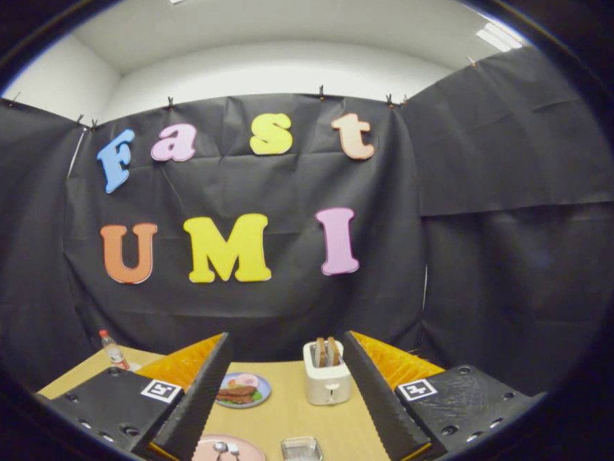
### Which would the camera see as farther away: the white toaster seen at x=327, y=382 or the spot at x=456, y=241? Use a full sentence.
Between the white toaster seen at x=327, y=382 and the spot at x=456, y=241, the greater distance from the camera belongs to the spot at x=456, y=241.

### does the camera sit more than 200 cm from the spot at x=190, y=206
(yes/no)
no

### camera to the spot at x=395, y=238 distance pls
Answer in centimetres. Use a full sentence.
The camera is separated from the spot at x=395, y=238 by 93 cm.

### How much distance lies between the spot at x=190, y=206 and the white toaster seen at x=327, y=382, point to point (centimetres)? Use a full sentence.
The distance of the spot at x=190, y=206 from the white toaster seen at x=327, y=382 is about 86 cm.

